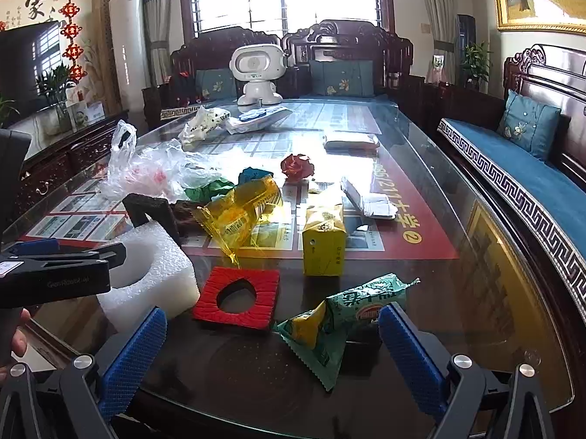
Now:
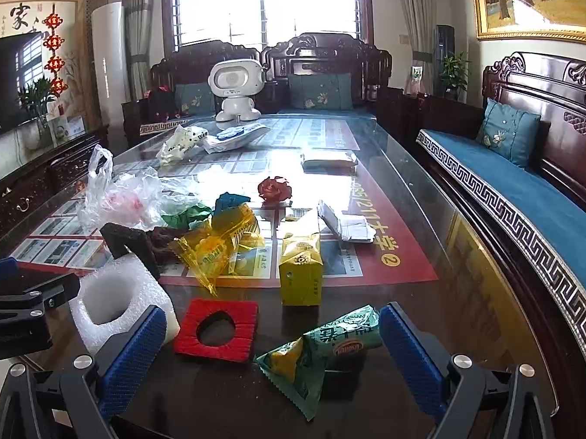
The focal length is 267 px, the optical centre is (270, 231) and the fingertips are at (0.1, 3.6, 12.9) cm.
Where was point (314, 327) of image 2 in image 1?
[336, 292]
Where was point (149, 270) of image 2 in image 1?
[171, 236]
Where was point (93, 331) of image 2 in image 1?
[112, 296]
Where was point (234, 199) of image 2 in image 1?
[257, 173]
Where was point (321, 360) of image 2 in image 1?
[343, 326]
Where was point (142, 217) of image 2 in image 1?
[165, 189]
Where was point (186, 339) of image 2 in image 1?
[205, 306]
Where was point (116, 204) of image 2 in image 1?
[139, 175]
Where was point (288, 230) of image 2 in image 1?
[311, 203]
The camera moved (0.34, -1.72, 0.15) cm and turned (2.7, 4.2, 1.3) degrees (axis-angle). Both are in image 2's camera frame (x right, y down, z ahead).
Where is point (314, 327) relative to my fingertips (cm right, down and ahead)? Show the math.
In image 1: (336, 292)
Lens distortion: too large to triangulate
Estimated depth ≈ 22.5 cm
Right of the camera ≈ 3.9 cm
Down from the camera ≈ 8.6 cm
From the fingertips = (right, down, depth) - fingertips = (3.9, 8.6, 22.5) - (0.1, 3.6, 12.9) = (3.8, 5.0, 9.6) cm
Is that point where the fingertips would close? no
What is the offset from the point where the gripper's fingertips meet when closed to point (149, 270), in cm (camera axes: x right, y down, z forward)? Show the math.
In image 1: (171, 236)
Lens distortion: too large to triangulate
Estimated depth ≈ 26.9 cm
Right of the camera ≈ -13.2 cm
Down from the camera ≈ 4.3 cm
From the fingertips = (right, down, depth) - fingertips = (-13.2, 4.3, 26.9) - (0.1, 3.6, 12.9) = (-13.3, 0.7, 14.0) cm
Is that point where the fingertips would close? no
